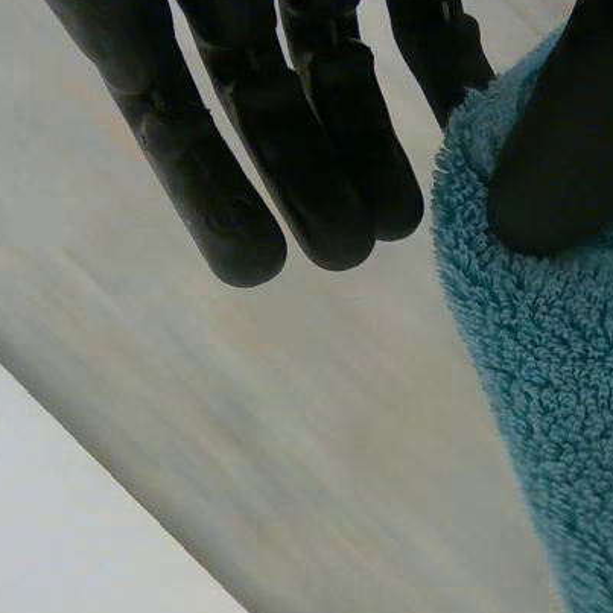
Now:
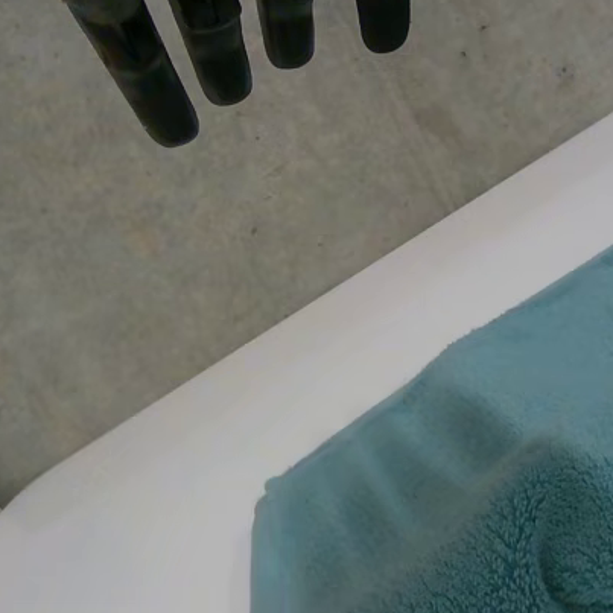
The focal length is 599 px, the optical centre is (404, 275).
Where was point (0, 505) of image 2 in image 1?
out of view
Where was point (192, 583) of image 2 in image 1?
out of view
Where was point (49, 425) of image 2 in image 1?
out of view
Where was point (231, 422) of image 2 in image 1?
out of view
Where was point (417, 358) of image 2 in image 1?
out of view
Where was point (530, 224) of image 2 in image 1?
out of view
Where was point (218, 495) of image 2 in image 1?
out of view
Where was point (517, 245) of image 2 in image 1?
out of view
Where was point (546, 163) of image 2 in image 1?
out of view
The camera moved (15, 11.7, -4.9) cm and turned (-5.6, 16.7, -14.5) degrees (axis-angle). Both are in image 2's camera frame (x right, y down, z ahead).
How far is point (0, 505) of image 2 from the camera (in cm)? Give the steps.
In image 1: out of view, so can't triangulate
Estimated depth ≈ 59.0 cm
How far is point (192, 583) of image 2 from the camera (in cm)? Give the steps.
In image 1: out of view, so can't triangulate
Estimated depth ≈ 33.8 cm
